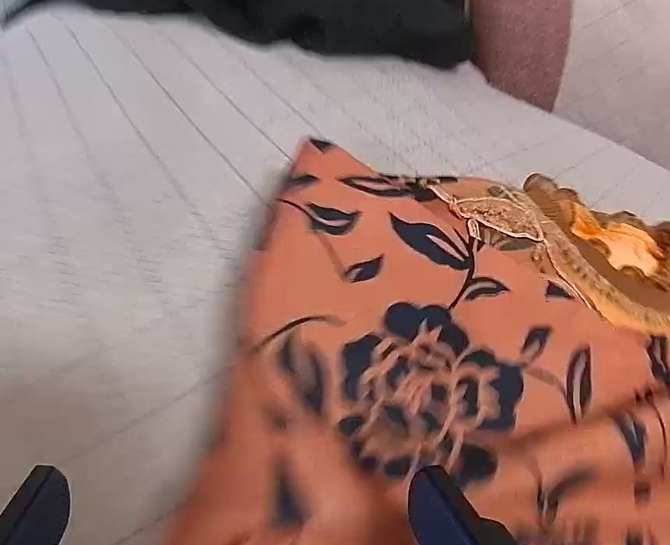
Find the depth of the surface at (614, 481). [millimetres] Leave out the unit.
148

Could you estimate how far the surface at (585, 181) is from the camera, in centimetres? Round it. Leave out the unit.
34

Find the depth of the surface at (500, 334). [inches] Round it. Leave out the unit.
7

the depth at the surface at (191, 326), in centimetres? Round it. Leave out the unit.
17

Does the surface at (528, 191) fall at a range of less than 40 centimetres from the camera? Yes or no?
Yes.

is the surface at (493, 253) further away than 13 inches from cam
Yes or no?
No.

